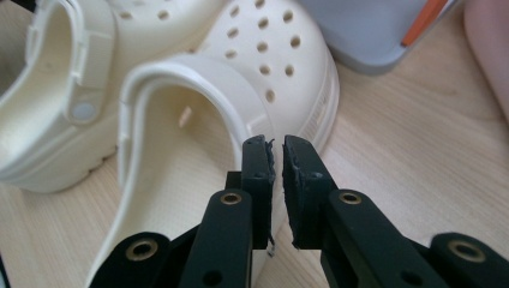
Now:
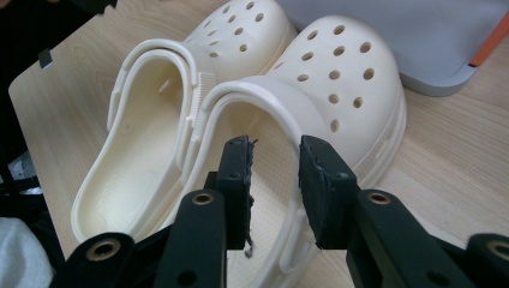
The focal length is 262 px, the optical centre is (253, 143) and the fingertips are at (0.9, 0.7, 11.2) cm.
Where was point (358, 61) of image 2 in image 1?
[283, 31]
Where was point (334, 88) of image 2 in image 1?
[263, 59]
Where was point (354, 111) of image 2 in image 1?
[287, 79]
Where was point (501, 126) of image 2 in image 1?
[423, 106]
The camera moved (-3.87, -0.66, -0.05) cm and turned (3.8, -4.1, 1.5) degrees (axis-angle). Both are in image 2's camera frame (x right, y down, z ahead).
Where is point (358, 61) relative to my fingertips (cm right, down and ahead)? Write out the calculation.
Match in image 1: (283, 31)
Lens distortion: small
Corrected for the turn = (283, 31) rotated by (-3.8, 4.1, -1.5) degrees = (298, 49)
Parallax in x = 298 - 358 = -60 px
Pixels from centre = 298 - 253 = 45 px
Depth = (focal length * move right - pixels from centre * move ahead) / parallax = (262 * (-3.87) - 45 * (-0.05)) / (-60) = (-1013.94 - (-2.25)) / (-60) = -1011.69 / (-60) = 16.9 cm
Right of the camera = (x - centre x) * depth / focal length = (358 - 253) * 16.9 / 262 = 6.8 cm
Down from the camera = (y - centre y) * depth / focal length = (61 - 143) * 16.9 / 262 = -5.3 cm
Offset = (right, down, depth) - fingertips = (6.8, -5.3, 16.9) - (0.9, 0.7, 11.2) = (5.9, -6.0, 5.7) cm
Between the fingers? no
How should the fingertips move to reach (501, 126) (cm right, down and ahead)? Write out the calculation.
Match in image 1: (423, 106)
Lens distortion: small
Corrected for the turn = (423, 106) rotated by (-3.8, 4.1, -1.5) degrees = (449, 117)
Parallax in x = 449 - 501 = -52 px
Pixels from centre = 449 - 253 = 196 px
Depth = (focal length * move right - pixels from centre * move ahead) / parallax = (262 * (-3.87) - 196 * (-0.05)) / (-52) = (-1013.94 - (-9.8)) / (-52) = -1004.14 / (-52) = 19.3 cm
Right of the camera = (x - centre x) * depth / focal length = (501 - 253) * 19.3 / 262 = 18.3 cm
Down from the camera = (y - centre y) * depth / focal length = (126 - 143) * 19.3 / 262 = -1.3 cm
Offset = (right, down, depth) - fingertips = (18.3, -1.3, 19.3) - (0.9, 0.7, 11.2) = (17.4, -2.0, 8.1) cm
Between the fingers? no
